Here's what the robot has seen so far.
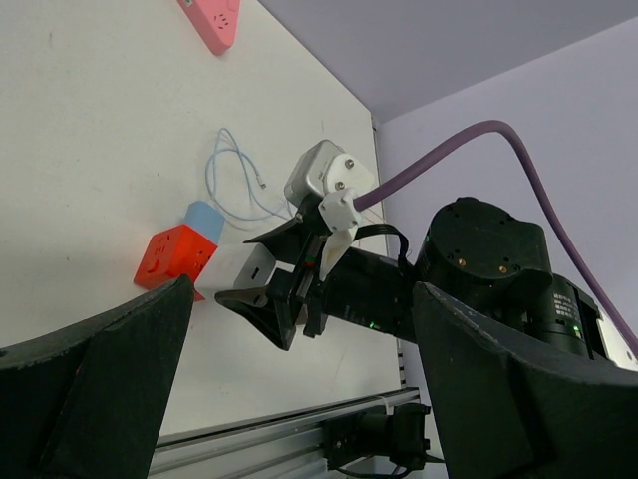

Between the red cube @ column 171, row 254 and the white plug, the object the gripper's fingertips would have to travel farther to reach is the red cube.
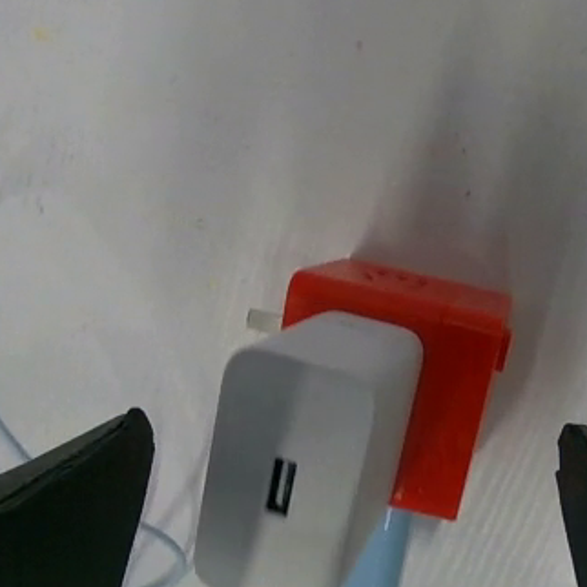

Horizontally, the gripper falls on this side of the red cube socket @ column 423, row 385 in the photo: left
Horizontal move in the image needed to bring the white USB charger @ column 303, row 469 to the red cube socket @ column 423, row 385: right.
